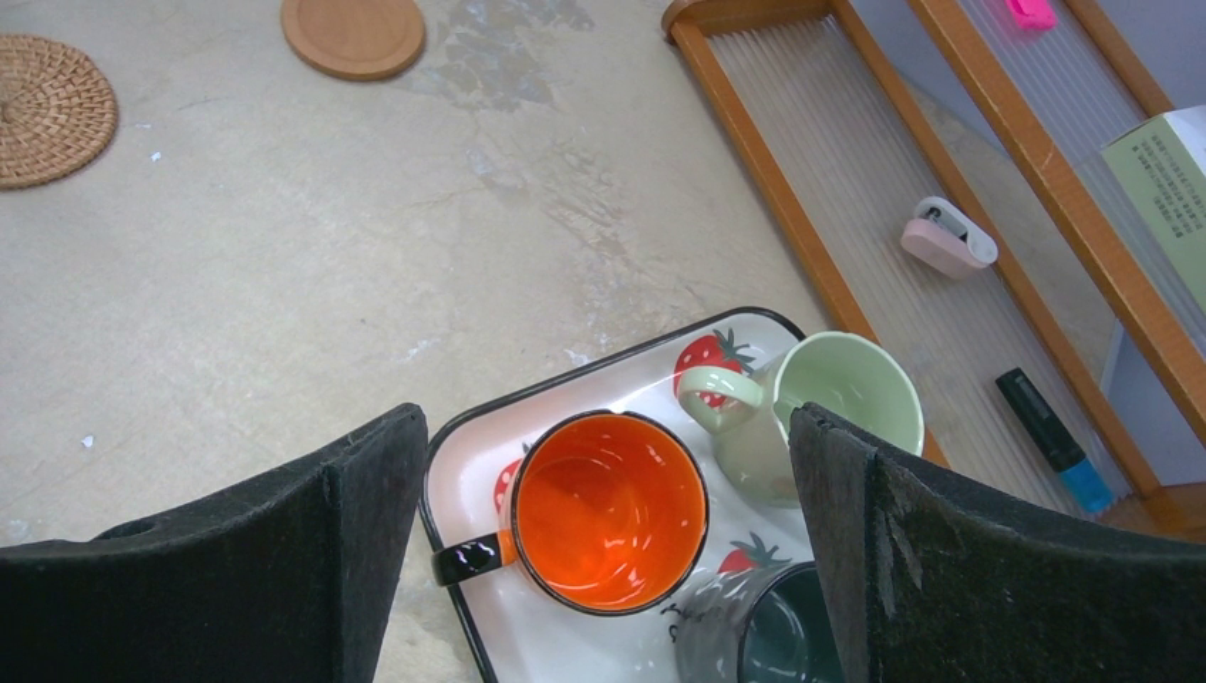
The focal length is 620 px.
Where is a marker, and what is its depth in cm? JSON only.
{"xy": [1048, 433], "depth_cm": 42.0}
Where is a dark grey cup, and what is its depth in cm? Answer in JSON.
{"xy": [747, 625], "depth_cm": 26.7}
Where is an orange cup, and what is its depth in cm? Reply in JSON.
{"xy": [605, 498], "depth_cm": 34.0}
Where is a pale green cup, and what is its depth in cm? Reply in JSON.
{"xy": [839, 373], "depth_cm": 34.2}
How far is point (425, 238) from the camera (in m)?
0.380
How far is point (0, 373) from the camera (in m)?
0.297
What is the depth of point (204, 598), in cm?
6.8
